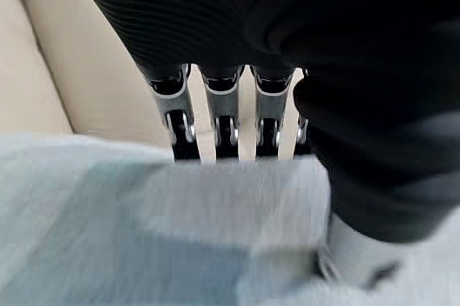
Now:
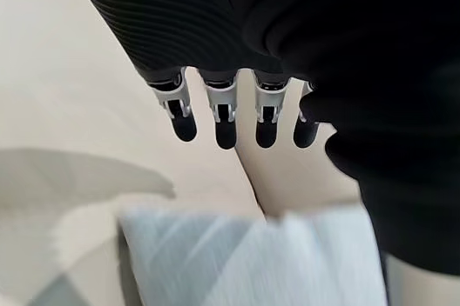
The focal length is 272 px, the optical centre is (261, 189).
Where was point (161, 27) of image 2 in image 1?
on the gripper
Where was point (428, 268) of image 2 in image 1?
on the gripper
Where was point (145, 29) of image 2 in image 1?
on the gripper
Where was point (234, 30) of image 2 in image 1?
on the gripper
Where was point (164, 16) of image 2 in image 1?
on the gripper
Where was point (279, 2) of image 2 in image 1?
on the gripper
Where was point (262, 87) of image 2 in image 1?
on the gripper
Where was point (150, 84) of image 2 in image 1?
on the gripper
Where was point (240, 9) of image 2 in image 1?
on the gripper
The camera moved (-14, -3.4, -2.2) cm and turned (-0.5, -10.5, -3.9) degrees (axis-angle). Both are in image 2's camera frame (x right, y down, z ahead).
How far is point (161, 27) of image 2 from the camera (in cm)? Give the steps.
Match in image 1: it moves with the camera, so can't triangulate
Depth by eye ≈ 7.8 cm
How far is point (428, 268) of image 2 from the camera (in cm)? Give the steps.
Match in image 1: it moves with the camera, so can't triangulate
Depth by eye ≈ 6.2 cm
